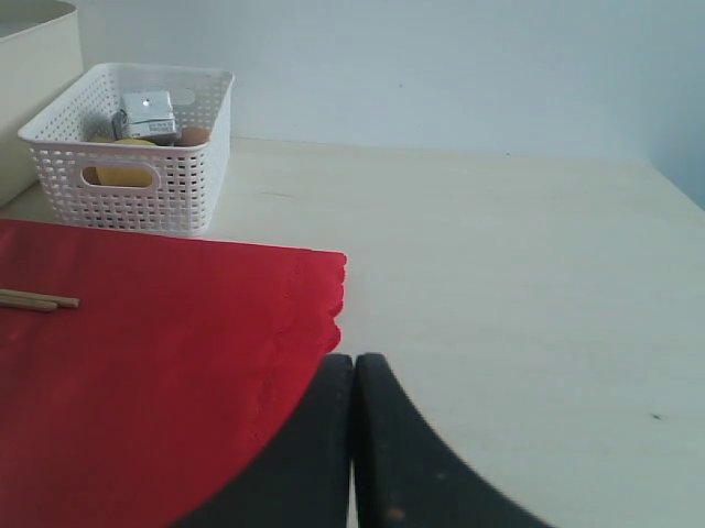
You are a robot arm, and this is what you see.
Quick check: how far is the surface at x=625, y=493 from the surface at x=45, y=476 in m? No need to be exact. -> 0.31 m
Quick check: how far is the surface at x=142, y=108 from the surface at x=331, y=388 in m? No need to be exact. -> 0.49 m
Quick check: how far is the surface at x=248, y=131 from the surface at x=611, y=392 in m? No need to be exact. -> 0.49 m
What's the camera depth reading for the surface at x=142, y=108 in m? No need to be exact. -> 0.52 m
Which one's nearer, the surface at x=575, y=506 or the surface at x=611, y=392? -> The surface at x=575, y=506
Which of the surface at x=45, y=476 and the surface at x=331, y=388 is the camera farther from? -> The surface at x=45, y=476
hey which is further back, the surface at x=625, y=493 or the surface at x=248, y=131 -> The surface at x=248, y=131
